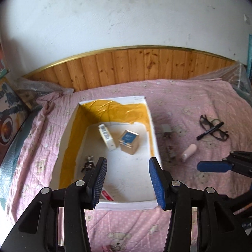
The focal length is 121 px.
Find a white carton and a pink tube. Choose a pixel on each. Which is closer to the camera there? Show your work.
White carton: at (107, 137), depth ≈ 35.1 cm
Pink tube: at (188, 153), depth ≈ 31.1 cm
Depths: 31.1 < 35.1
Answer: pink tube
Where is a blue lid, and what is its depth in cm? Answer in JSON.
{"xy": [129, 142], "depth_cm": 33.6}
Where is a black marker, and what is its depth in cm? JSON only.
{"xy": [209, 131], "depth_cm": 36.1}
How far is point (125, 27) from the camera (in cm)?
47.3
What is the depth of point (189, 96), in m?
0.571
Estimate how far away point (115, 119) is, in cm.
44.4
